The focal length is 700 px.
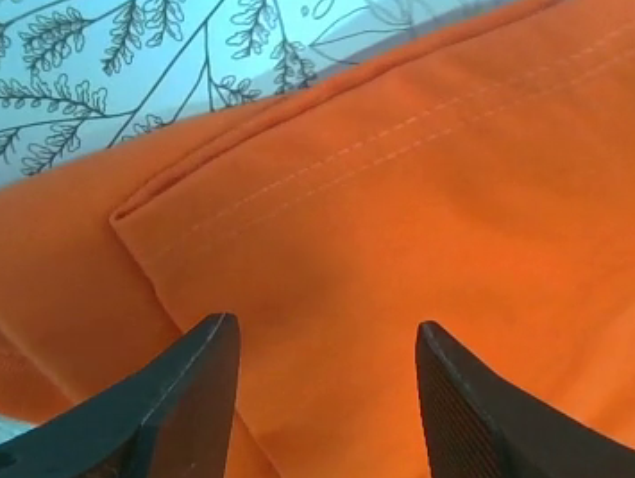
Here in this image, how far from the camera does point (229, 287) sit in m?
0.169

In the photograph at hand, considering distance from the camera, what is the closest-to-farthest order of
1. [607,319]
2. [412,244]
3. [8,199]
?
[8,199], [412,244], [607,319]

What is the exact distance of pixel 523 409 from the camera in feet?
0.307

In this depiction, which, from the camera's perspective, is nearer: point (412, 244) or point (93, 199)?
point (93, 199)

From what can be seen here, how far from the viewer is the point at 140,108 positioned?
166 millimetres

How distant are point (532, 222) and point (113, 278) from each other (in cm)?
10.6

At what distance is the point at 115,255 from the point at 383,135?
0.220 feet

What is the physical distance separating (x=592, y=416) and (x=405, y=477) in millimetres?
66

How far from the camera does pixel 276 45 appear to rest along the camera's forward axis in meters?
0.168

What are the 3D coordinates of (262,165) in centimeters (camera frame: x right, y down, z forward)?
(-1.3, -1.7, 16.0)

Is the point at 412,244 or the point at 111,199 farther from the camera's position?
the point at 412,244

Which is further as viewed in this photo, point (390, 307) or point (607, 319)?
point (607, 319)

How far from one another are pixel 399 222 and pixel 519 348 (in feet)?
0.189

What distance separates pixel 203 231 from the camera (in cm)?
16.1

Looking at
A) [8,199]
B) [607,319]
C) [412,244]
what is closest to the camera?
[8,199]

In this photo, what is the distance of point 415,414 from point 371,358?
0.025 meters

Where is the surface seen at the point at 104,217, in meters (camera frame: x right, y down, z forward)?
(-0.047, -0.005, 0.156)

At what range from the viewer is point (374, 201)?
171 mm

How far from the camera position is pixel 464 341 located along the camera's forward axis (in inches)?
7.65

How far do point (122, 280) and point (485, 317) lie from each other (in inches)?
3.82

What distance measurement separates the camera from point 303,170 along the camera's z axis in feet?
0.536

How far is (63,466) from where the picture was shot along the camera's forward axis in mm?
72

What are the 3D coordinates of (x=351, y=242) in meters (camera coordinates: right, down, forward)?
(0.008, 0.001, 0.173)
